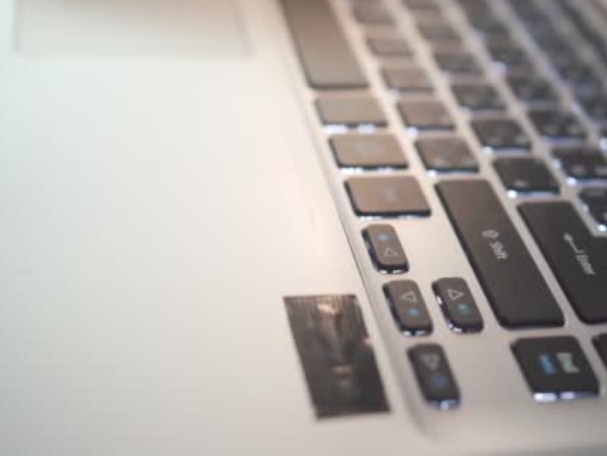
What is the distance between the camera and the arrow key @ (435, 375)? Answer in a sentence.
From the viewpoint of this photo, the arrow key @ (435, 375) is 23.9 centimetres away.

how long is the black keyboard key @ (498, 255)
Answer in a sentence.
The longest visible dimension of the black keyboard key @ (498, 255) is 3.8 centimetres.

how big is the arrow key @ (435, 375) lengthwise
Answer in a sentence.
The true length of the arrow key @ (435, 375), not its pixel size, is 1.4 centimetres.

